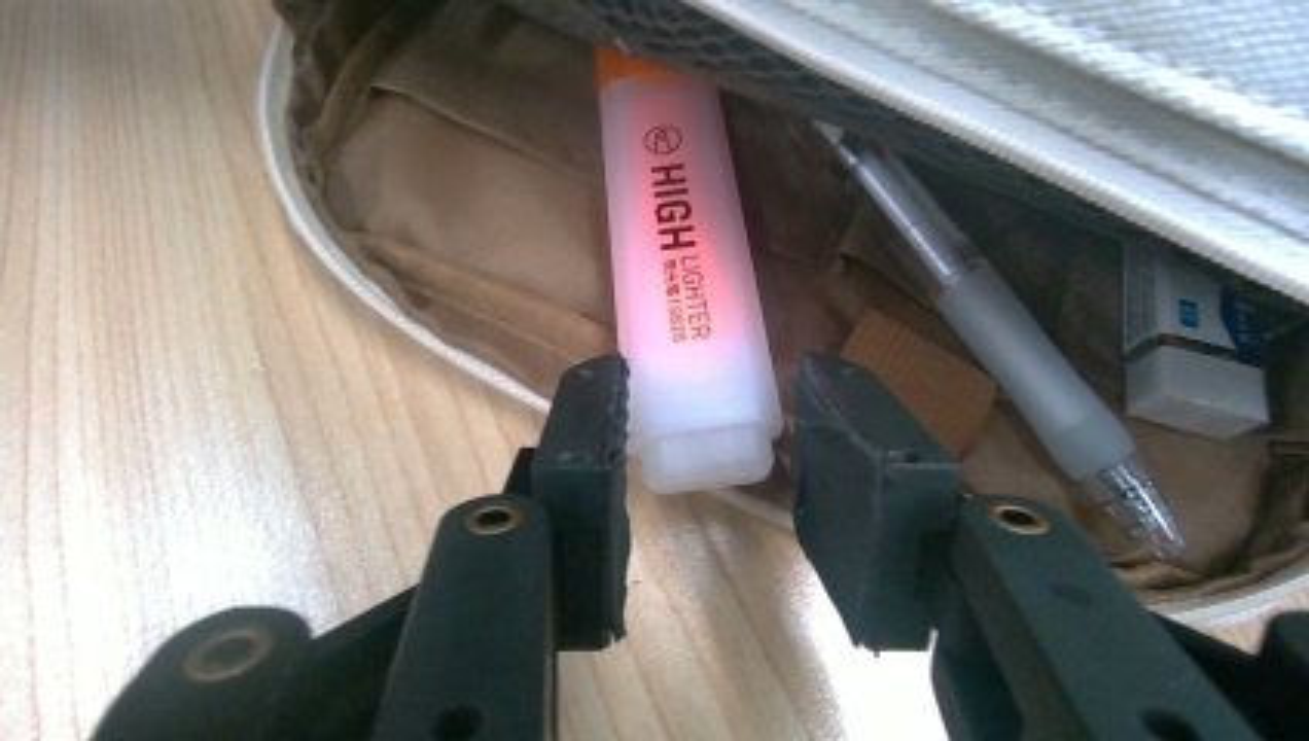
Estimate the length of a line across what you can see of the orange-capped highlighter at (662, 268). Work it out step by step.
Actual size ≈ 2.0 cm
Endpoints: (616, 274), (748, 258)
Size in the image = √((748 - 616)² + (274 - 258)²) = 133 px
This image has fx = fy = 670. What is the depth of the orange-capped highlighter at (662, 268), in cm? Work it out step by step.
Depth = focal length × actual size / size in the image = 670 × 2.0 / 133 = 10.1 cm
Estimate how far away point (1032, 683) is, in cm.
5.1
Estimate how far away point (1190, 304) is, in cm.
12.0
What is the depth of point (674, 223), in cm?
10.2
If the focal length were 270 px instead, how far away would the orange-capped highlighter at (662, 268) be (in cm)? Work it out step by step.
Depth = focal length × actual size / size in the image = 270 × 2.0 / 133 = 4.1 cm
